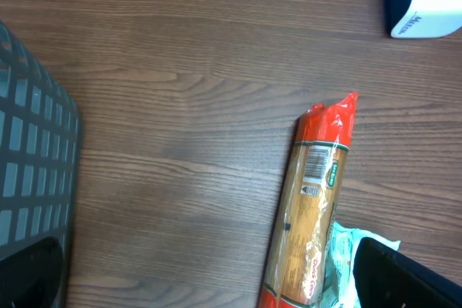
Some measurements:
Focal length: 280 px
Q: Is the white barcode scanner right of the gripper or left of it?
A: right
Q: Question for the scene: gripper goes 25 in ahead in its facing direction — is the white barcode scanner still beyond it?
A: no
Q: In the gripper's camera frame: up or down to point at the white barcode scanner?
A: up
